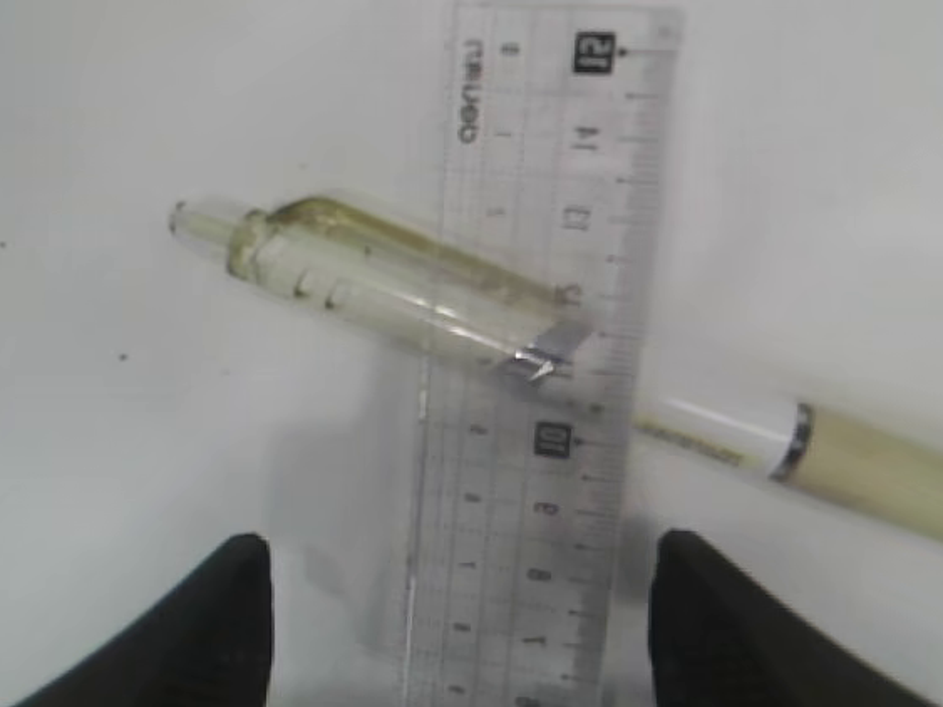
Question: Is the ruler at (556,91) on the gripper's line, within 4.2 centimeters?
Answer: no

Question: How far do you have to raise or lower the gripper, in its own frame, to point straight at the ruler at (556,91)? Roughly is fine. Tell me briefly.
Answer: Move 7 centimeters up.

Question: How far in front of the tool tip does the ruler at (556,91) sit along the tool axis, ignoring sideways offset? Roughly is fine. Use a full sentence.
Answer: To be level with the ruler at (556,91), the gripper must still advance 2 centimeters.

